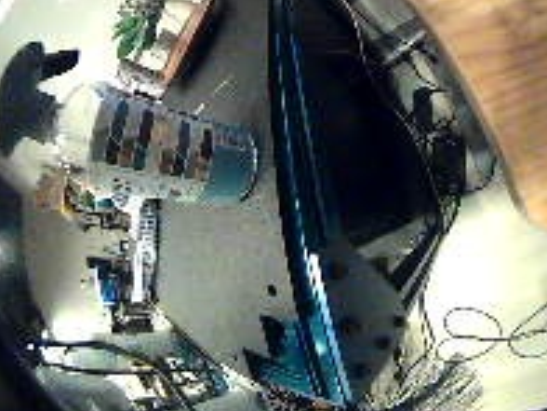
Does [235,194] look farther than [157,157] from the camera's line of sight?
Yes

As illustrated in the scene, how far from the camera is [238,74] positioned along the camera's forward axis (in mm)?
225

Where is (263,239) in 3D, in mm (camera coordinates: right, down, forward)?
(-8, 27, 176)

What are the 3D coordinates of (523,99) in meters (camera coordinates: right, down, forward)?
(0.119, -0.041, 0.045)

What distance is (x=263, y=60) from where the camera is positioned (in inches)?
7.32

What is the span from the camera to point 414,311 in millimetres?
763

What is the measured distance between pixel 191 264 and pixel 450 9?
1.251 feet

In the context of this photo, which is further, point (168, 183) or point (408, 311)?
point (408, 311)

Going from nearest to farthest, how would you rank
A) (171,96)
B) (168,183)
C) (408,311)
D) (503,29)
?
(503,29)
(168,183)
(408,311)
(171,96)

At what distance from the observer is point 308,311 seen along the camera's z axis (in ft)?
0.52

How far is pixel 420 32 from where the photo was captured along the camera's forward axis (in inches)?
20.63

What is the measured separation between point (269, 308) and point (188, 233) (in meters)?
0.18

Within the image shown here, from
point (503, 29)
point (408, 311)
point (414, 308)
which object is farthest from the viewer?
point (414, 308)

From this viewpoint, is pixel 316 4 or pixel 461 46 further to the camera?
pixel 316 4

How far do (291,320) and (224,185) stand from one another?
0.11 metres

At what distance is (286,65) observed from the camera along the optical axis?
18.7 cm

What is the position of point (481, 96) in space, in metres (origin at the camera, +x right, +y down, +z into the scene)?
(0.104, -0.048, 0.062)

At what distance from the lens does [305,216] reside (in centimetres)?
16.5

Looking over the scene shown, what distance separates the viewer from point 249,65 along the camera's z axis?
8.16 inches

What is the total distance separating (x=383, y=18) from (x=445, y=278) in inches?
43.69

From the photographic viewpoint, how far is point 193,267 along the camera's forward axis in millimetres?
291

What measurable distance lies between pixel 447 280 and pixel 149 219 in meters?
0.98

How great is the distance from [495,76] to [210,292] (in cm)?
31.8
